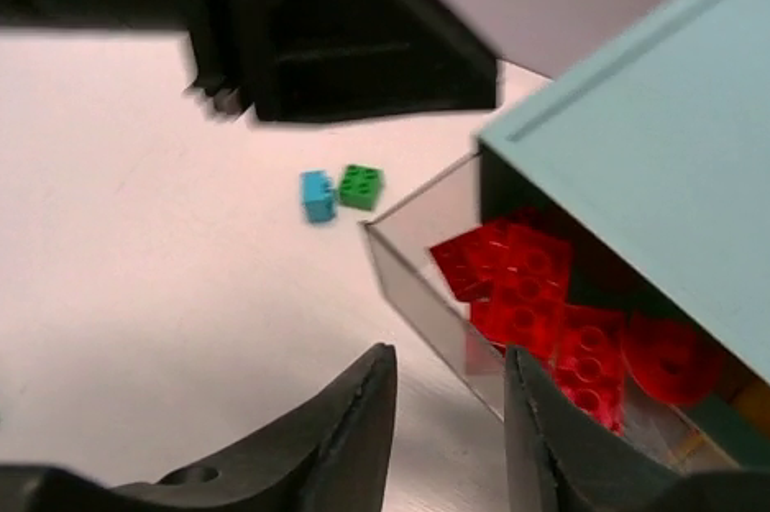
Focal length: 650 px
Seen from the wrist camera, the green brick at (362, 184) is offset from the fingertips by 9.6 centimeters to the left.
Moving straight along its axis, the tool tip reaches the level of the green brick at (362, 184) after 34.0 centimeters.
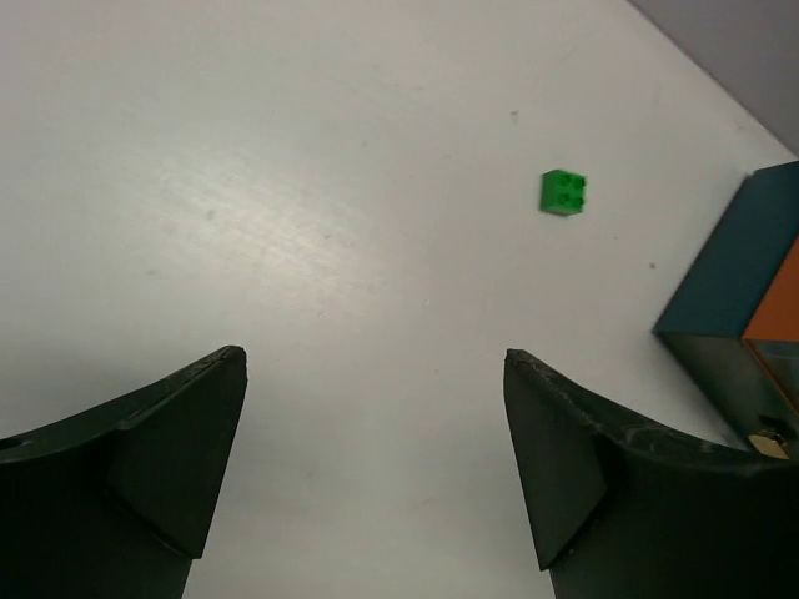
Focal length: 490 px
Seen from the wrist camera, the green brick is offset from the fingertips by 14.7 centimeters to the right.
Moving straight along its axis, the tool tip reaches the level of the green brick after 25.4 centimeters.
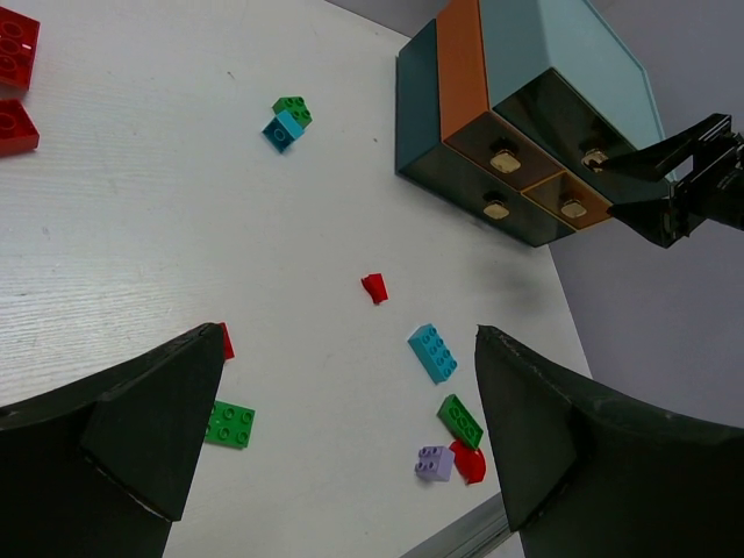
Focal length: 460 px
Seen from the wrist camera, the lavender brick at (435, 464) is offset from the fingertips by 8.0 centimeters to the right.
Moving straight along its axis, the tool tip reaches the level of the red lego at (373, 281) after 24.9 centimeters.
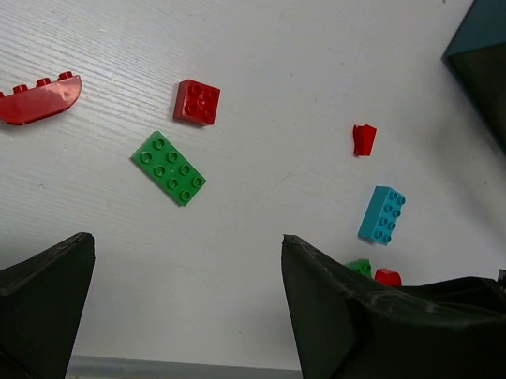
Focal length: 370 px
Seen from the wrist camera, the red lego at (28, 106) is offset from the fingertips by 11.1 centimeters to the left.
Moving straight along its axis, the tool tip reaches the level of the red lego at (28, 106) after 12.4 centimeters.
